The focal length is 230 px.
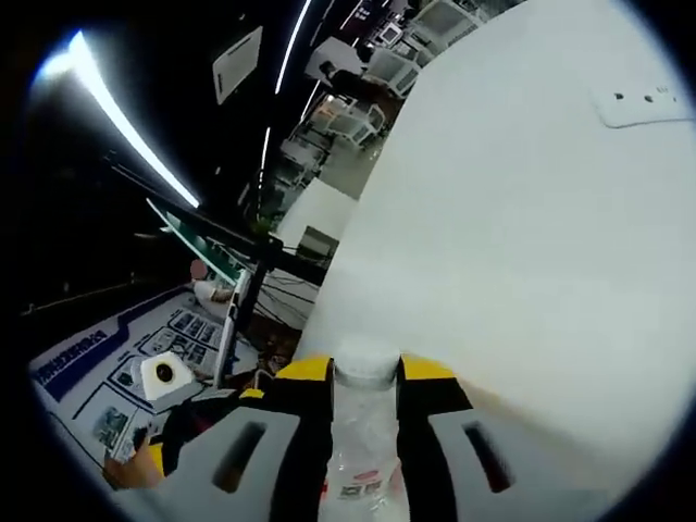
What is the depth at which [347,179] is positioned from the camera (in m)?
4.174

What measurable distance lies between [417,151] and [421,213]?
0.150m

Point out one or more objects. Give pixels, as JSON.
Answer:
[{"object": "flat white cover plate", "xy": [643, 103]}]

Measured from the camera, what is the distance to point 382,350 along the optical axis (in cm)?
10.4

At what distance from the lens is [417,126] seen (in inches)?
15.71

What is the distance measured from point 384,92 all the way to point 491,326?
340.6 cm

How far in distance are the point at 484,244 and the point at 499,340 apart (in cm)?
7.9

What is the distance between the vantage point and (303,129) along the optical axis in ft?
16.315

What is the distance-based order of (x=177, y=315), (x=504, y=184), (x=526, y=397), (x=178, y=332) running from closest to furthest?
(x=526, y=397) → (x=504, y=184) → (x=178, y=332) → (x=177, y=315)

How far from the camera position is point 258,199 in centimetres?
509.6

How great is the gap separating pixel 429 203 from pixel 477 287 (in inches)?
5.27

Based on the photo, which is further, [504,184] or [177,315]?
[177,315]

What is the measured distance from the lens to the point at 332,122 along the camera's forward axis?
8.999ft

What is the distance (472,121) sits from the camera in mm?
240

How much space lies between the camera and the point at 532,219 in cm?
13.1

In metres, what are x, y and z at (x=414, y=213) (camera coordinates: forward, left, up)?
(0.277, -0.067, 0.049)

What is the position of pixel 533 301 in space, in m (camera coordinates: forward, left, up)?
(0.110, -0.106, -0.030)
